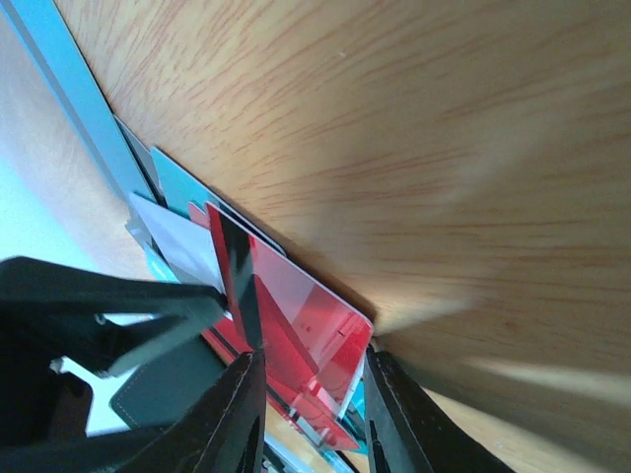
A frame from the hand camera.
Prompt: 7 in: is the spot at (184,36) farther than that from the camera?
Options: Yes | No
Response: No

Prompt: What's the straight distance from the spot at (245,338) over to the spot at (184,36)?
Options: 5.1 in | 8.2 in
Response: 5.1 in

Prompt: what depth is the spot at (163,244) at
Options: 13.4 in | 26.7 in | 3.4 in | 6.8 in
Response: 6.8 in

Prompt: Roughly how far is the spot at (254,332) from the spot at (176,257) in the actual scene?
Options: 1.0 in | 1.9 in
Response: 1.9 in

